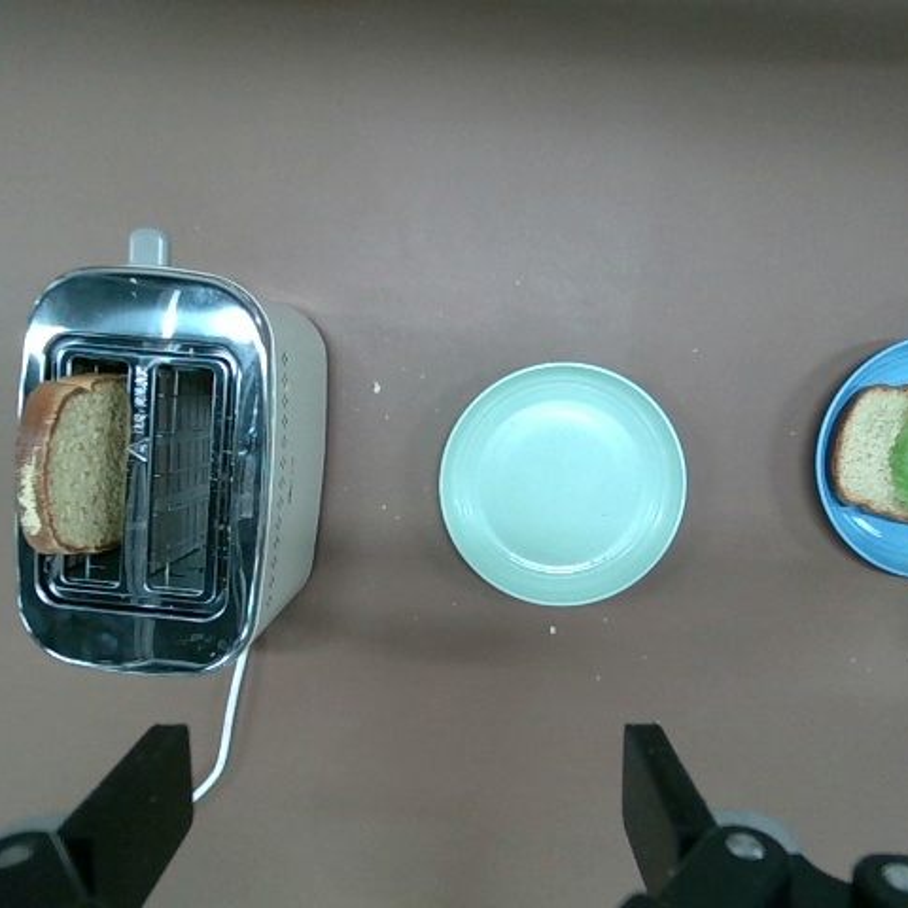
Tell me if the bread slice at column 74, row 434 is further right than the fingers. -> no
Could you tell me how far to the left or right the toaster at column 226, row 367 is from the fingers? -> left 12.5 cm
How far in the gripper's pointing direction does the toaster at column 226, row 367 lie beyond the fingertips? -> ~27.4 cm
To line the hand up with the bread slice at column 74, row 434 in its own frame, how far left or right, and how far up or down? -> left 20.6 cm and up 5.6 cm
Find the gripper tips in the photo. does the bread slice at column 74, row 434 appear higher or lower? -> higher
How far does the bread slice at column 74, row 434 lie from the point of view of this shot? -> ~41.2 cm
